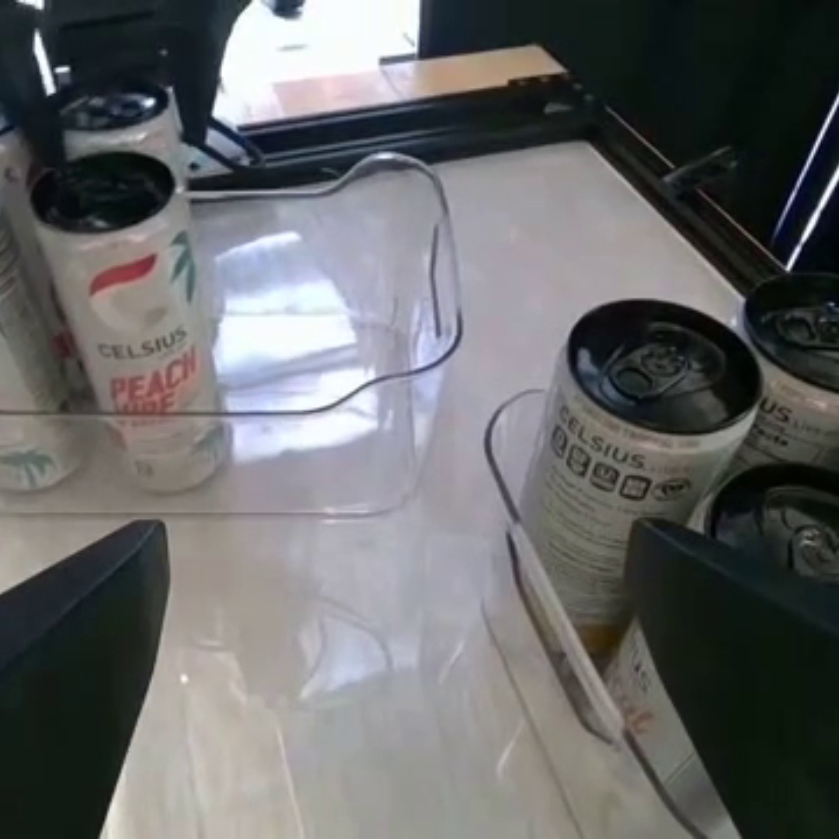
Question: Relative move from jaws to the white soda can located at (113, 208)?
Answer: Left 3.6 inches, up 1.2 inches, forward 7.6 inches

